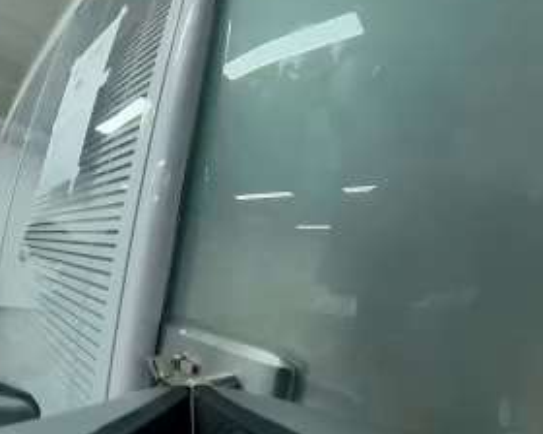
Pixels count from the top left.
I need to know which of the spot at x=154, y=262 and the spot at x=235, y=326 is farther from the camera. Use a full sentence.
Answer:
Comparing how far the spot at x=154, y=262 and the spot at x=235, y=326 are from the camera, the farther is the spot at x=154, y=262.
Is the spot at x=173, y=185 in excess of 0.55 metres from the lens?
Answer:
No
Report the depth value at the spot at x=210, y=328. (in meters) Use a full sentence.
Answer:
Looking through the camera, the spot at x=210, y=328 is about 0.290 metres away.
